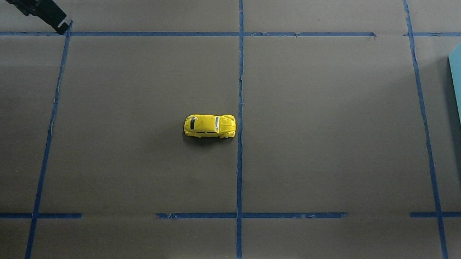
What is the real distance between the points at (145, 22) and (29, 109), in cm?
31.2
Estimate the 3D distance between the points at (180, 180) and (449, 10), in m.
0.742
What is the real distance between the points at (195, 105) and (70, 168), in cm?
28.3
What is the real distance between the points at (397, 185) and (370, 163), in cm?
6.8
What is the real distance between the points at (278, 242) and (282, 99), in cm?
29.1
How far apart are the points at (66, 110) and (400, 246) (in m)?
0.734
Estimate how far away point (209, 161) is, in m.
0.793
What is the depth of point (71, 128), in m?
0.818
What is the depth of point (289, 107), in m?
0.833
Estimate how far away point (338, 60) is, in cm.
87.9
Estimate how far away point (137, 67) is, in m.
0.864
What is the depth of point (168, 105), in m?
0.837
